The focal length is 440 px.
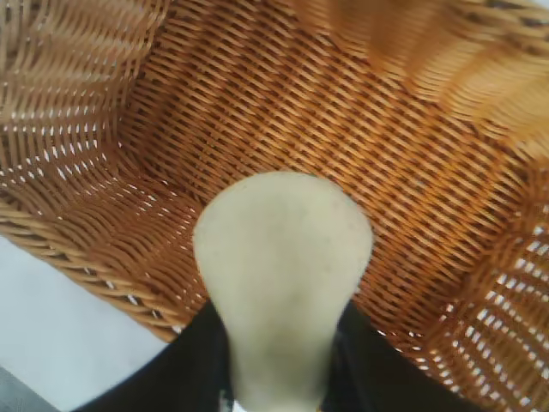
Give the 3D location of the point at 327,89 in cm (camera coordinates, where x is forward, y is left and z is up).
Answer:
(24.4, -2.7, 5.9)

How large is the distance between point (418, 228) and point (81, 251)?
171mm

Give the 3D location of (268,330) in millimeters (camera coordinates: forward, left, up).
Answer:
(90, 2, -27)

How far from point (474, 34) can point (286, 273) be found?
0.435ft

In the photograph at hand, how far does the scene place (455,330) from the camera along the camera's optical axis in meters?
0.238

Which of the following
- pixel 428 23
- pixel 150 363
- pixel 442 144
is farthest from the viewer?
pixel 442 144

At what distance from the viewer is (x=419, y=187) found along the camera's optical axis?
241 millimetres

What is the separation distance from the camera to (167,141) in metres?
0.256

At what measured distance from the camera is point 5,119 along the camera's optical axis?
193 mm

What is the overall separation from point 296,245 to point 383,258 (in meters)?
0.169

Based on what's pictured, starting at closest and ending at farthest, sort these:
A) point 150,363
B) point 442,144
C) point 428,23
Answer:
1. point 150,363
2. point 428,23
3. point 442,144

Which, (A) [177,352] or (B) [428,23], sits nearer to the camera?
(A) [177,352]

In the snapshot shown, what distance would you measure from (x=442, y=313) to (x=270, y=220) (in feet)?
0.628

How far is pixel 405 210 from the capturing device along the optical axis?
0.243m

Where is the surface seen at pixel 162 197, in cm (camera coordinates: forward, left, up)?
(25.4, 6.6, -0.1)

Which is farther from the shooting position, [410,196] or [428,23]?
[410,196]

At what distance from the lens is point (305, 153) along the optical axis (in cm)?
24.9

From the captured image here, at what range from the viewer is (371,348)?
87mm

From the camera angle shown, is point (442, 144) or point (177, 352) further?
point (442, 144)

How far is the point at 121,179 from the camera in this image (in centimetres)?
25.2

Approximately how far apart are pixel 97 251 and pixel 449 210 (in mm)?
179

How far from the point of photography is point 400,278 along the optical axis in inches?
9.78

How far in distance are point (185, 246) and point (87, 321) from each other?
0.112 metres
